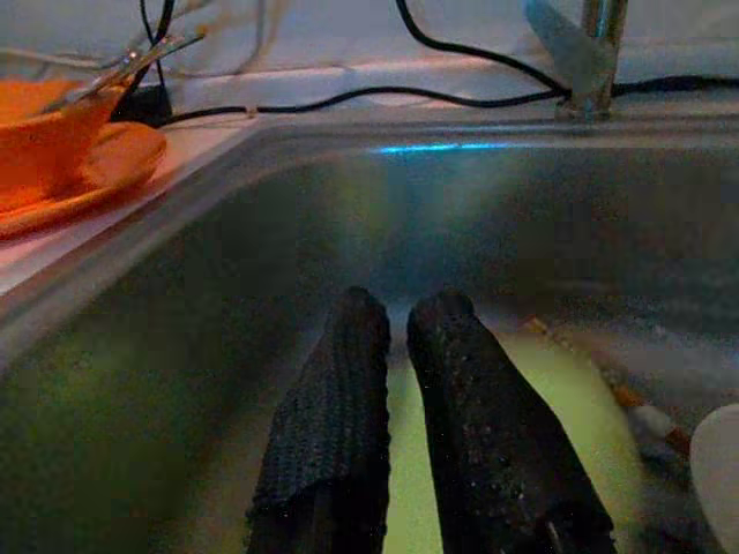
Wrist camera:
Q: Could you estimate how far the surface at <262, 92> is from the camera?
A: approximately 42.3 cm
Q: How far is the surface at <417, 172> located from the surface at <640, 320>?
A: approximately 19.8 cm
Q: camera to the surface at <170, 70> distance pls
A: approximately 43.9 cm
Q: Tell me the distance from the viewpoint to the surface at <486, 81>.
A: approximately 36.1 cm
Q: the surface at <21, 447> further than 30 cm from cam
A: no
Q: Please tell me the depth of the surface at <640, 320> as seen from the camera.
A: approximately 33.9 cm
